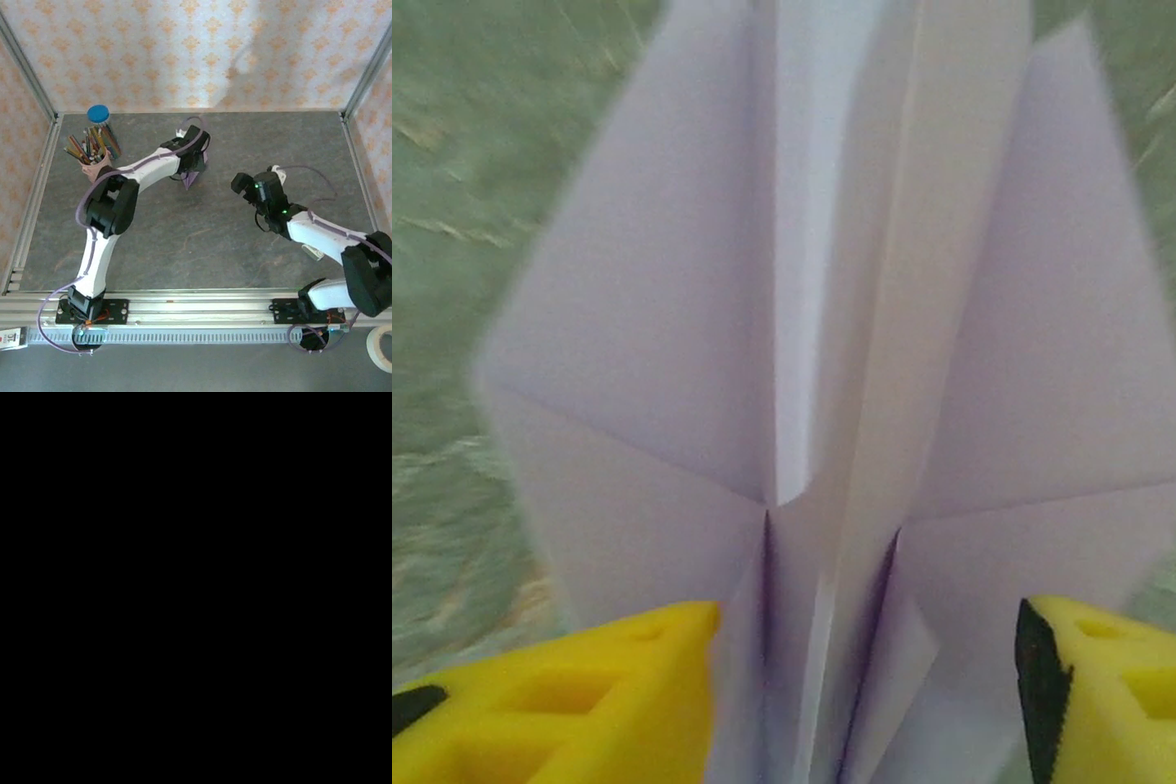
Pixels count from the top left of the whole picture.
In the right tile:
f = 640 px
end effector lateral offset to the paper plane at pixel column 877, row 327: 0.1 inches to the right
fingertip plane to the paper plane at pixel column 877, row 327: 1.8 inches
